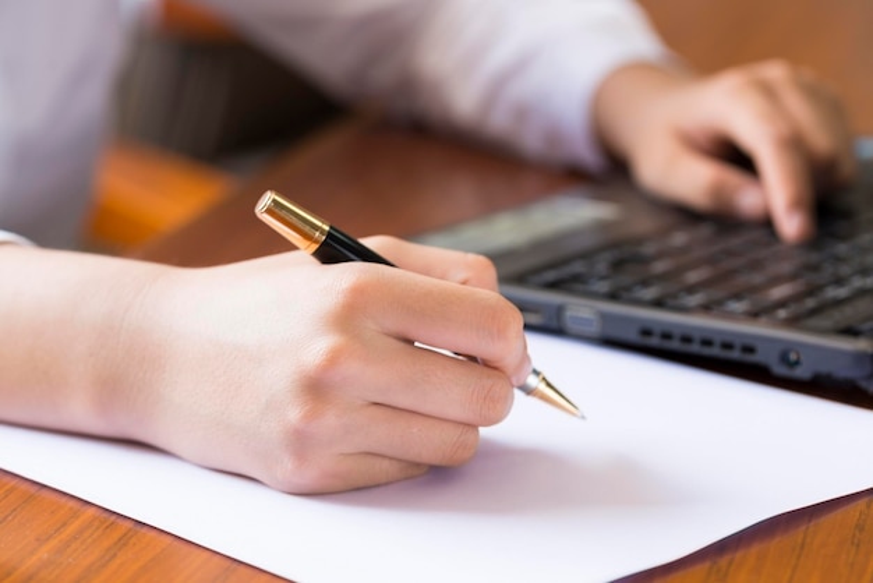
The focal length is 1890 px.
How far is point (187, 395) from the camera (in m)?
0.662
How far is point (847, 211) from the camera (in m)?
0.962
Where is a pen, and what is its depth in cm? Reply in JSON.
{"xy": [353, 248], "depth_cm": 65.9}
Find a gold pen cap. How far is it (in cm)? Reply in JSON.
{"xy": [292, 221], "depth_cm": 64.1}
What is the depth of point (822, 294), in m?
0.789
